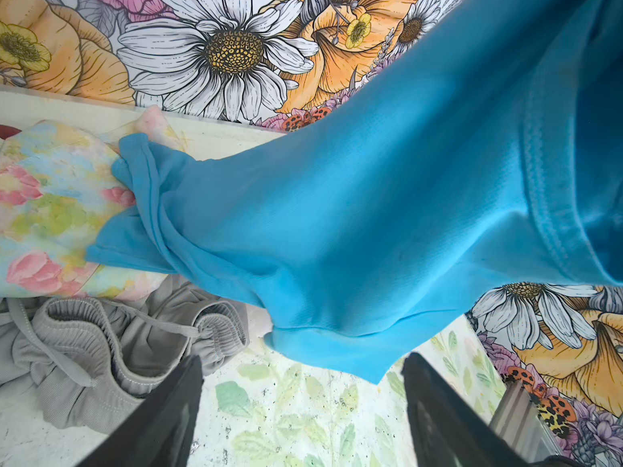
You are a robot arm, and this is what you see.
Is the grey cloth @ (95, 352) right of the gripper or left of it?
Left
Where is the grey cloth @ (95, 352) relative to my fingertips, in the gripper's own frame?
Left 7.1 inches / down 4.7 inches / forward 4.1 inches
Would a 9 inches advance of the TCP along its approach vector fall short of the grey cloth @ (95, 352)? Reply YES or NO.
NO
